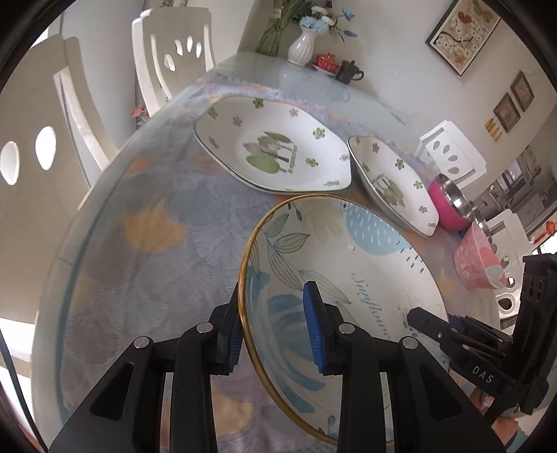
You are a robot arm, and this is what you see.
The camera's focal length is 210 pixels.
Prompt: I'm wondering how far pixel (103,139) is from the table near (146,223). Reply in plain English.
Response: As the crow flies, the table near (146,223) to pixel (103,139) is 21.0 cm.

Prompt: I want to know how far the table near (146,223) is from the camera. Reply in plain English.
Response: From where the picture was taken, the table near (146,223) is about 15.6 cm away.

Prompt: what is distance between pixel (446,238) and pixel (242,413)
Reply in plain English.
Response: The vector from pixel (446,238) to pixel (242,413) has a length of 42.8 cm.

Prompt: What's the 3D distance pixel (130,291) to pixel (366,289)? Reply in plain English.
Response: Measured in 3D, the distance from pixel (130,291) to pixel (366,289) is 19.4 cm.

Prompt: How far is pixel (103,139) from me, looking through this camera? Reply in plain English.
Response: The camera sees pixel (103,139) at a depth of 21.9 cm.

